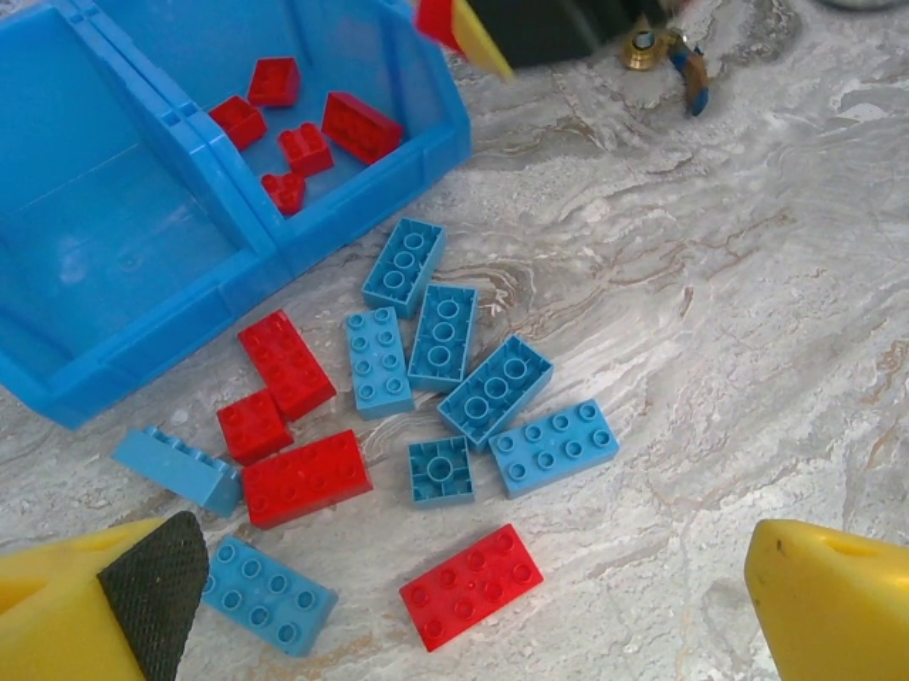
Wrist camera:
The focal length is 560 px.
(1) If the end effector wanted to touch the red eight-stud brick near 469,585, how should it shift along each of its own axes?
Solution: Right: 1 millimetre, then down: 148 millimetres, then forward: 121 millimetres.
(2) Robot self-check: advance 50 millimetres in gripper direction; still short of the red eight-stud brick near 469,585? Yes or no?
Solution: Yes.
